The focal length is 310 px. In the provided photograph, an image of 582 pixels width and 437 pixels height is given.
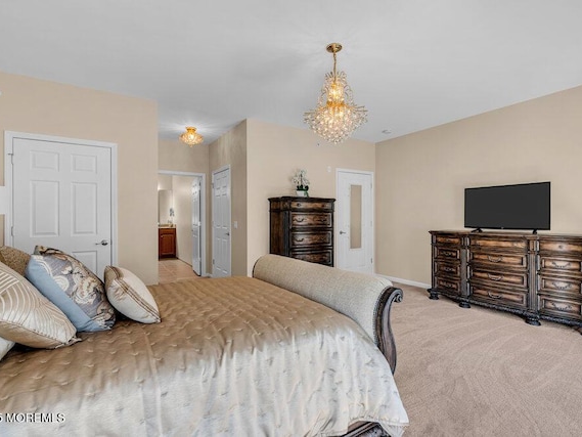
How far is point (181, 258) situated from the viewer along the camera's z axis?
8966mm

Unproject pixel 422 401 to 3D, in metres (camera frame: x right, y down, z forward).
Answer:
(0.86, 1.19, 2.01)

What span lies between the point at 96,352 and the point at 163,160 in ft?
17.4

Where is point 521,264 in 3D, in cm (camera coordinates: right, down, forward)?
(270, 54, 365)

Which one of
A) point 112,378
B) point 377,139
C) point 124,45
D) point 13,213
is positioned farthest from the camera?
point 377,139

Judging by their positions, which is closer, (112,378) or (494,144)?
(112,378)

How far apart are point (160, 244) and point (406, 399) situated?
337 inches

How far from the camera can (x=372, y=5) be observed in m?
2.27

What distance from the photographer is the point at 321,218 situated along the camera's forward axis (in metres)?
4.73

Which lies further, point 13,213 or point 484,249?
point 484,249

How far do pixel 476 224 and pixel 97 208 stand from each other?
4983 mm

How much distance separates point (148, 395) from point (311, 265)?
4.37 ft

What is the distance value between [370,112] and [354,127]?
1640mm

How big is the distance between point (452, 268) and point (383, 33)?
3.21m

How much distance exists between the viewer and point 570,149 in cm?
368

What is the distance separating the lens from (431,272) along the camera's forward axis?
5113mm

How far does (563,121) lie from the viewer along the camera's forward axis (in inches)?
147

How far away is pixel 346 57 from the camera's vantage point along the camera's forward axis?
3.00 meters

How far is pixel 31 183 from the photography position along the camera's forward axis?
11.2 ft

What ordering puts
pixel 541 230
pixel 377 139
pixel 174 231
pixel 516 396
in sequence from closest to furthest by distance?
1. pixel 516 396
2. pixel 541 230
3. pixel 377 139
4. pixel 174 231

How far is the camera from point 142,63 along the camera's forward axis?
10.2 ft

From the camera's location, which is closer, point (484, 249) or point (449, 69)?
point (449, 69)

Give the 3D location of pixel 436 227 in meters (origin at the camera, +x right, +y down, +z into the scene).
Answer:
(2.39, 0.15, 5.11)
